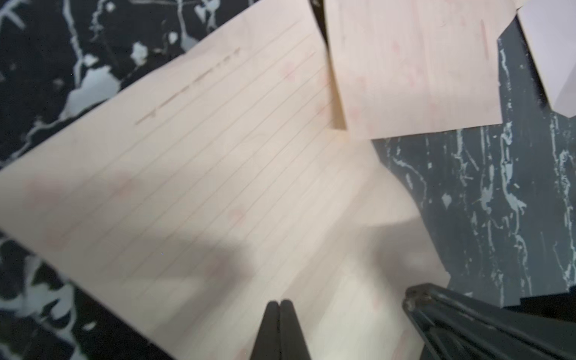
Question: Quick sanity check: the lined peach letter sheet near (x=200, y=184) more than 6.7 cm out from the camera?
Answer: yes

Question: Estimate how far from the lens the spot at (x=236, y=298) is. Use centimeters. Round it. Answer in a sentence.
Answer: Along the camera's viewing axis, the spot at (x=236, y=298) is 11 cm out.

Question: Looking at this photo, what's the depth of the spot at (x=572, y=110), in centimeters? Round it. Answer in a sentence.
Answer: The camera is separated from the spot at (x=572, y=110) by 29 cm.

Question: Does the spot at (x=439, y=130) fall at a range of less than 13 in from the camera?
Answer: yes

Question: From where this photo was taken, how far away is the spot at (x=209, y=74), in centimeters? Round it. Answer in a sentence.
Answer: In camera coordinates, the spot at (x=209, y=74) has a depth of 11 cm.

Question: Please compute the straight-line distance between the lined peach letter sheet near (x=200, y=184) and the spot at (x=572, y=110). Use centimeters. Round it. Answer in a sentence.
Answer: A string stretched from the lined peach letter sheet near (x=200, y=184) to the spot at (x=572, y=110) would measure 40 cm.

